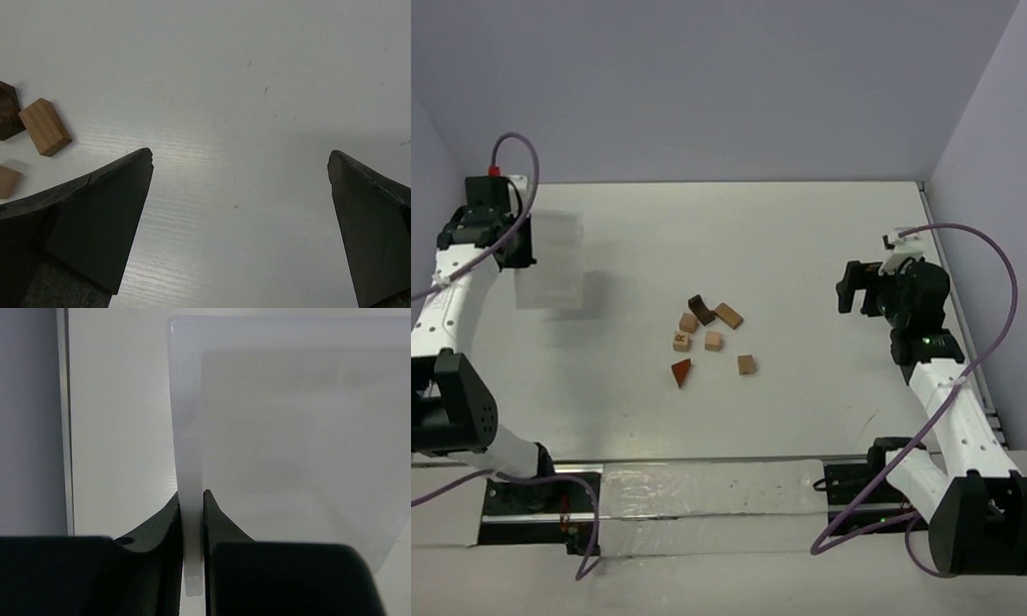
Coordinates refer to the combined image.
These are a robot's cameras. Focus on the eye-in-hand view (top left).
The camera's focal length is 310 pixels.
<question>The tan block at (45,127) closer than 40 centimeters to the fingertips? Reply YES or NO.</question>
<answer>YES</answer>
